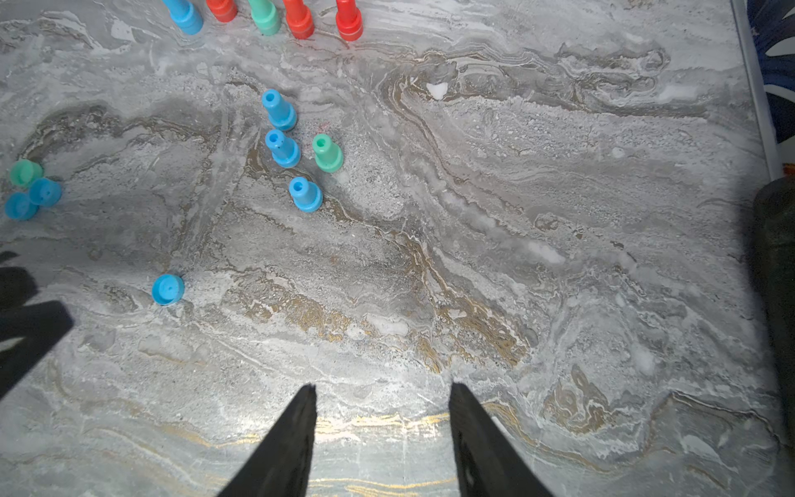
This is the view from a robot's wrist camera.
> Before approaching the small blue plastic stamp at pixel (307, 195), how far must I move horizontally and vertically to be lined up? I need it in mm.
Left 69mm and up 15mm
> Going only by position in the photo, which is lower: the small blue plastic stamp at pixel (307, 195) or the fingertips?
The fingertips
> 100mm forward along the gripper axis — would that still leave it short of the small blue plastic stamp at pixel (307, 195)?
Yes
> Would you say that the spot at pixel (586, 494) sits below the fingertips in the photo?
Yes
